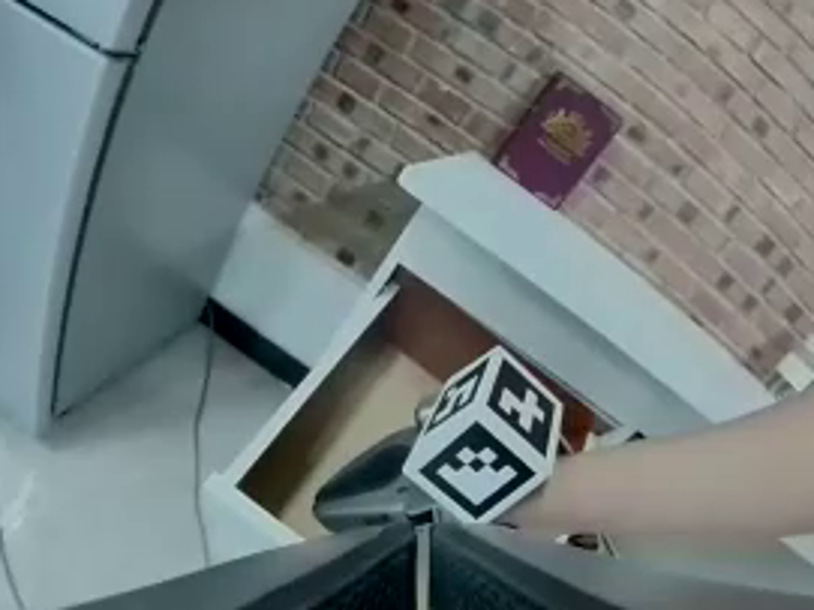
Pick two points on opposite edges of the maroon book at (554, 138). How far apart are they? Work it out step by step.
Physical size ≈ 15.5 cm
Opposite edges: (525, 117), (591, 165)
Size in the image = sqrt((591 - 525)^2 + (165 - 117)^2) = 82 px
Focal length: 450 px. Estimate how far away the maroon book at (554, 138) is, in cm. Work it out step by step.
Depth = focal length * physical size / size in the image = 450 * 15.5 / 82 = 85.1 cm
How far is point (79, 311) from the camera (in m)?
0.592
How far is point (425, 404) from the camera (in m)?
0.339
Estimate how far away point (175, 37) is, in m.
0.440
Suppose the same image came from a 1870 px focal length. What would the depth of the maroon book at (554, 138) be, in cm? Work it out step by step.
Depth = focal length * physical size / size in the image = 1870 * 15.5 / 82 = 353.5 cm
